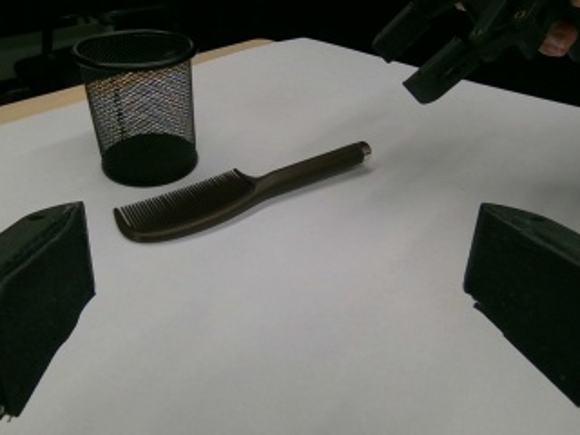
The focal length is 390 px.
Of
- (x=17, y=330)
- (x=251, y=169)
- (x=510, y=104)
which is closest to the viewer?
(x=17, y=330)

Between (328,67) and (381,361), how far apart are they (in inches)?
18.15

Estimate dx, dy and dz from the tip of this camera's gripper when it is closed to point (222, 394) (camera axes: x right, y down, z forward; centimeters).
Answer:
(-3.3, 8.4, 7.7)

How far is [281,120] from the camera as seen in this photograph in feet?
1.402

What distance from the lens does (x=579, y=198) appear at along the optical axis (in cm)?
35.8

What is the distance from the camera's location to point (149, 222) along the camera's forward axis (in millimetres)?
272

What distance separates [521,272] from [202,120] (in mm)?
376

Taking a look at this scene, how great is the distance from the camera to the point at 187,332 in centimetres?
21.3

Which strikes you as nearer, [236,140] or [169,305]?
[169,305]

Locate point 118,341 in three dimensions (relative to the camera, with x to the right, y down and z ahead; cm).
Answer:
(-9.2, 6.7, 20.4)

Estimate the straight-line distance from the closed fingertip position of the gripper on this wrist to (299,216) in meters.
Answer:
0.190

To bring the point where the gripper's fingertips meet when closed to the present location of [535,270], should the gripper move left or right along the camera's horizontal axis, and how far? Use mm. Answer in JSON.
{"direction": "right", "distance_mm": 47}

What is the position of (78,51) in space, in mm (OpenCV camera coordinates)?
(-153, -120, 271)

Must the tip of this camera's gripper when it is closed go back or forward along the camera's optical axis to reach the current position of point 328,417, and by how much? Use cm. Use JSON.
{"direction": "forward", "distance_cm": 7.5}

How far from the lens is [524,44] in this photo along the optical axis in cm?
24.1

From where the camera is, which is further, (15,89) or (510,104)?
(15,89)

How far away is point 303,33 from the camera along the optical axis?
1425mm

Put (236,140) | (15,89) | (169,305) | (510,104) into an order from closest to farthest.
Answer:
(169,305)
(236,140)
(510,104)
(15,89)

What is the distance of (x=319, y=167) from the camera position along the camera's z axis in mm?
331

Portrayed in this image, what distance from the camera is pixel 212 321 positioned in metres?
0.221

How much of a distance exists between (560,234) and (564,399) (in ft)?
0.583

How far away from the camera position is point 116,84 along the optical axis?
0.844 feet

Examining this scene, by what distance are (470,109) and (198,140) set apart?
0.329 metres

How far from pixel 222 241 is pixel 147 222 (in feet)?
0.182

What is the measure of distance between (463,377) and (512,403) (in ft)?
0.076

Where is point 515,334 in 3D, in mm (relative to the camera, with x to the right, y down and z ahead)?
(46, 24, 86)
